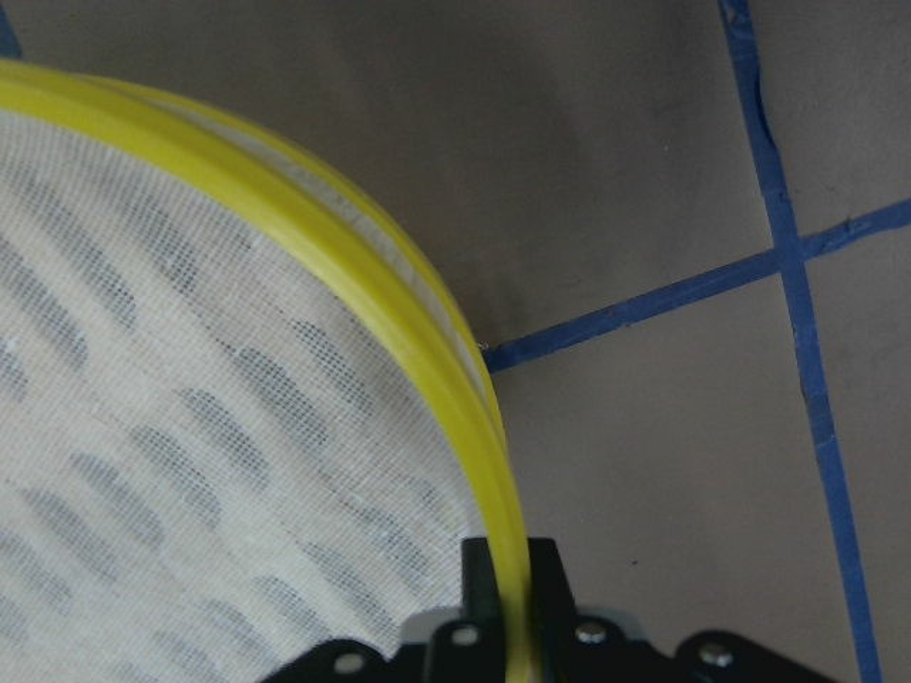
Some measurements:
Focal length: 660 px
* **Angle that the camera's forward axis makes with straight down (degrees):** 15°
